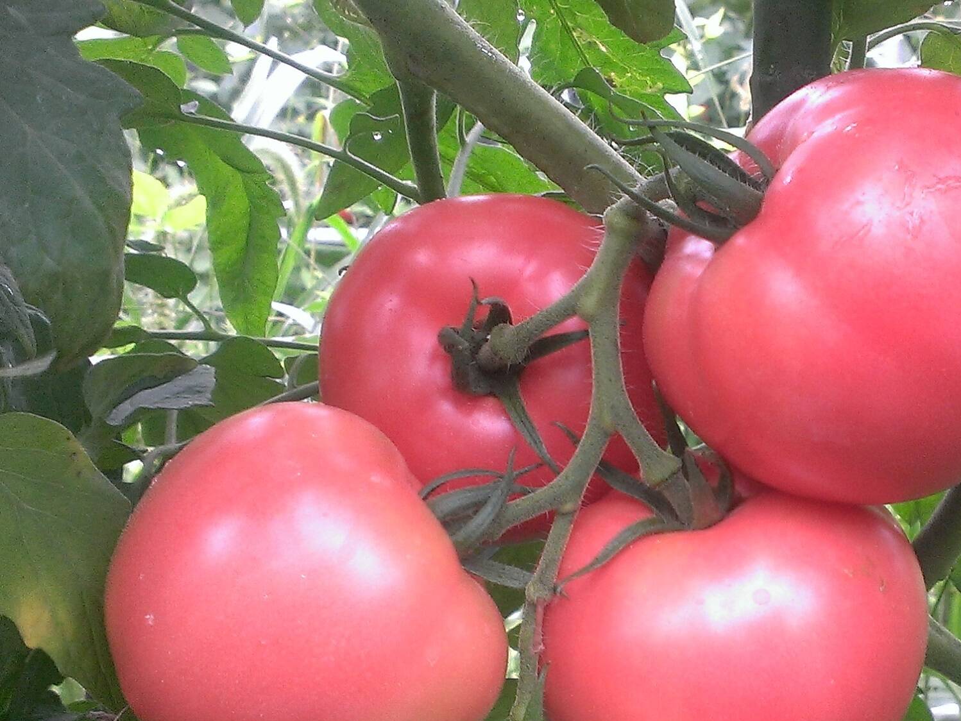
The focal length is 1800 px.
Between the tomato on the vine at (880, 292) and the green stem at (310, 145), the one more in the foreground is the tomato on the vine.
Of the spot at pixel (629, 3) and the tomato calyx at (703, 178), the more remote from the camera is the spot at pixel (629, 3).
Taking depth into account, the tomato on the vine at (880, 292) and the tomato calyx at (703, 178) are 4 centimeters apart.
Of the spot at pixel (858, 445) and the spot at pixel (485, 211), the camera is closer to the spot at pixel (858, 445).
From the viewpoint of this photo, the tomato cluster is 35 centimeters away.
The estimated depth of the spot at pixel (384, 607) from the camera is 33 centimeters.
